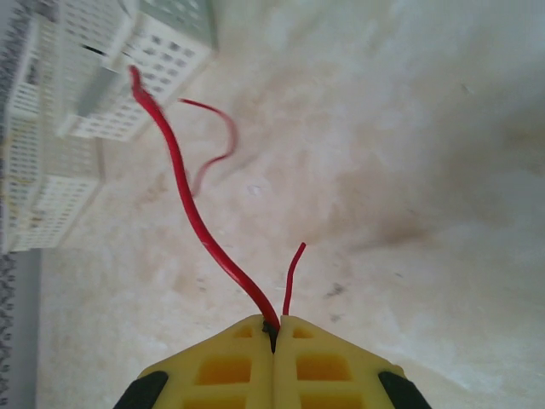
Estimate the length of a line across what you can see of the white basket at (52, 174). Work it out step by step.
Physical size ≈ 38.4 cm
Opposite edges: (50, 246), (54, 23)
Size in the image = √((54 − 50)² + (246 − 23)²) = 223 px
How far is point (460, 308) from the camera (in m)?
0.155
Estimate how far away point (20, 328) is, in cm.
69.4
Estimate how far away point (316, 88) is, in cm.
22.8
